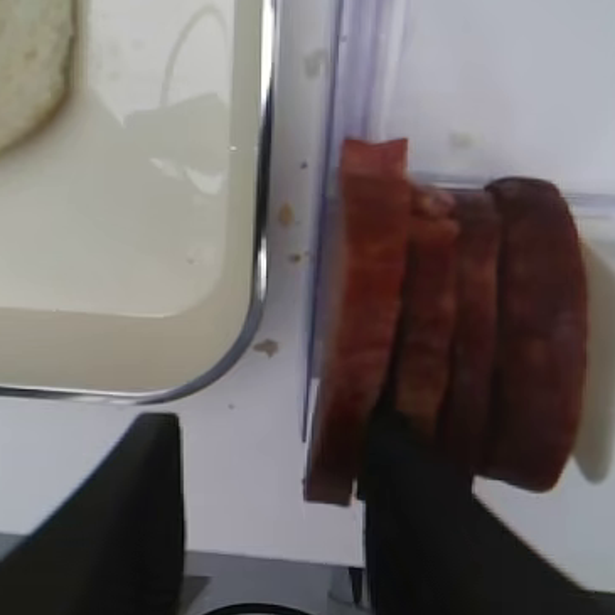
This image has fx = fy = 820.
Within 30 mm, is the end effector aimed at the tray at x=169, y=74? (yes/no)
no
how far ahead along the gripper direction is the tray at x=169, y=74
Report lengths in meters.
That'd be 0.084 m.
